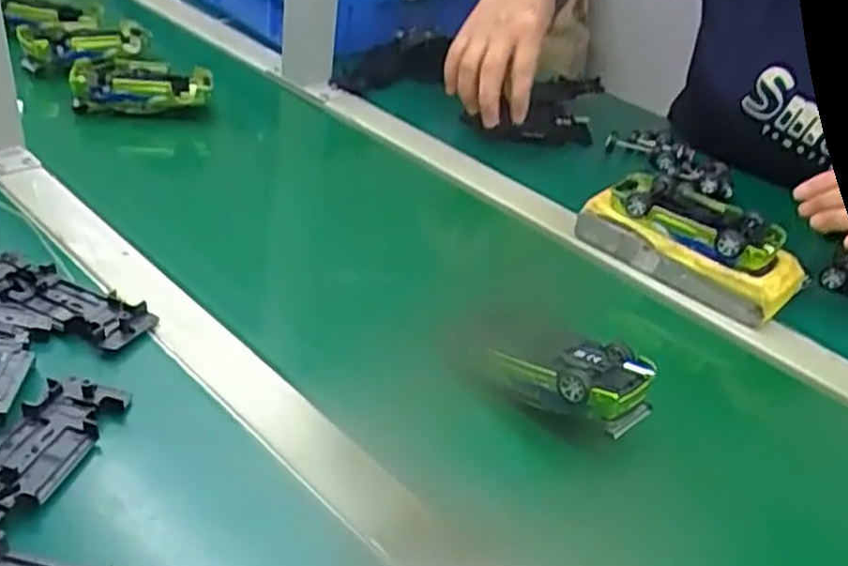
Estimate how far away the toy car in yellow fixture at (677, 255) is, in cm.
60.1
